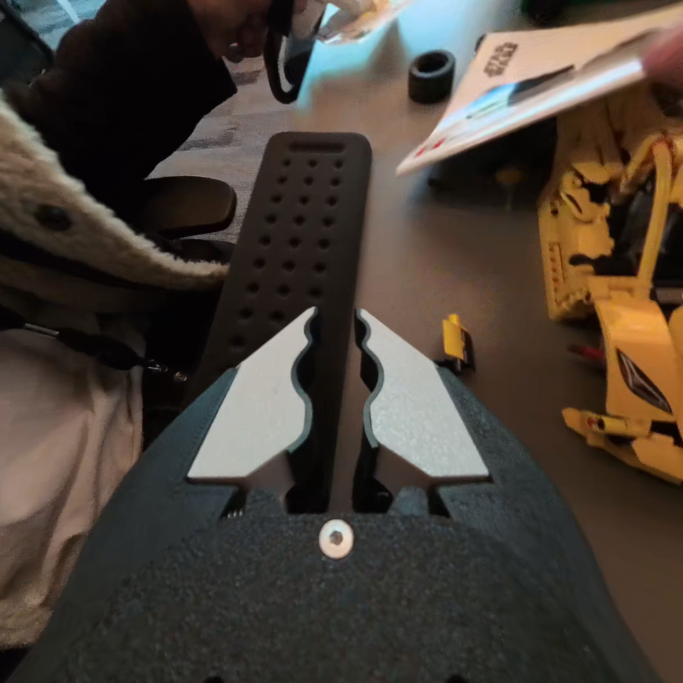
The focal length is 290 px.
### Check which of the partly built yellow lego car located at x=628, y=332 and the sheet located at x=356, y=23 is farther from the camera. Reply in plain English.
The sheet, it's more distant.

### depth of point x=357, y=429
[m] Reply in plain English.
It's 0.19 m away.

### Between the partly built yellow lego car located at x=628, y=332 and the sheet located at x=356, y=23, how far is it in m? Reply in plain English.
About 0.42 m.

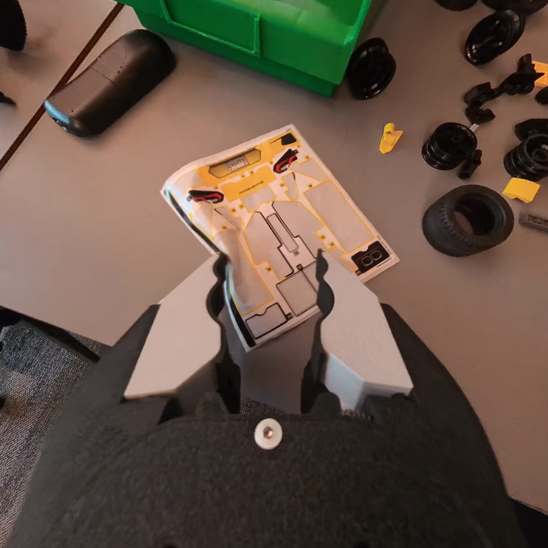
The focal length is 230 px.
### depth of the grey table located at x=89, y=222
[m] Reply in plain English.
It's 0.16 m away.

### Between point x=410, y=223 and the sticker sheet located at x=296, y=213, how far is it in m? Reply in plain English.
About 0.08 m.

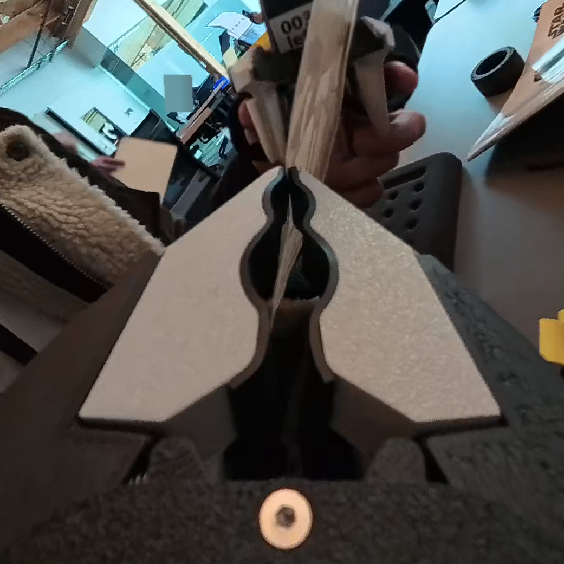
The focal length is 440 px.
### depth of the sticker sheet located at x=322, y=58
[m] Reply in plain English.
It's 0.15 m away.

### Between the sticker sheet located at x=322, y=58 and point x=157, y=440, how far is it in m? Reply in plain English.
About 0.14 m.

